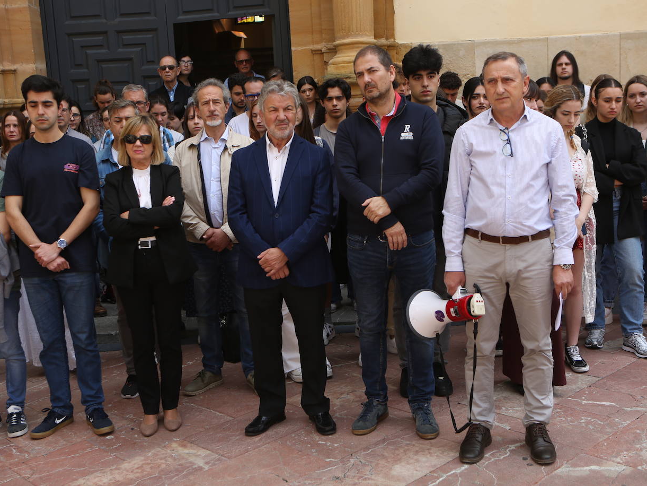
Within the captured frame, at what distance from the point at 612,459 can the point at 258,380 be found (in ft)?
6.79

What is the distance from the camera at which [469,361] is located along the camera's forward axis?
14.1 feet

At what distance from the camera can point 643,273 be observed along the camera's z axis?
19.8 feet

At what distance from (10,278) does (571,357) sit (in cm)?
392

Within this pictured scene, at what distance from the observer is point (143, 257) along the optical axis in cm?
463

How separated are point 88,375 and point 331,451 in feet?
5.67

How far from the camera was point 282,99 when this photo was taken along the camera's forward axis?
4501 millimetres

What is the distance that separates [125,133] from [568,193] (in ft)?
8.78

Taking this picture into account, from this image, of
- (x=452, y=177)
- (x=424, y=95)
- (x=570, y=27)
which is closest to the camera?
(x=452, y=177)

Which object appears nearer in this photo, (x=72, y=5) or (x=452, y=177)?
(x=452, y=177)

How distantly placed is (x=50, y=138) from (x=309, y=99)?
127 inches

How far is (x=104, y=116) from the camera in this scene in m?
6.33

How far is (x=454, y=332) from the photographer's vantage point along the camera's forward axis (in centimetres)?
671

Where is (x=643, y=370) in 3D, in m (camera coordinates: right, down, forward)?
(2.29, 0.91, 5.40)

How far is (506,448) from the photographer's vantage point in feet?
13.7

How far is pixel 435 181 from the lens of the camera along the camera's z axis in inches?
173

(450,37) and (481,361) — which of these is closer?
(481,361)

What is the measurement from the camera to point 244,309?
537 centimetres

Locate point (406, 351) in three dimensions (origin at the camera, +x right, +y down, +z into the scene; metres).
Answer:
(0.51, 0.66, 4.60)

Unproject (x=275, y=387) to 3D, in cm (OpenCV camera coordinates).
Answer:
(-30, 90, 466)

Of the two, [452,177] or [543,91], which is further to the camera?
[543,91]

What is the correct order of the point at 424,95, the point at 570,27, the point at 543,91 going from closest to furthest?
the point at 424,95 → the point at 543,91 → the point at 570,27

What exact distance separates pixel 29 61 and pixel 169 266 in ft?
20.8
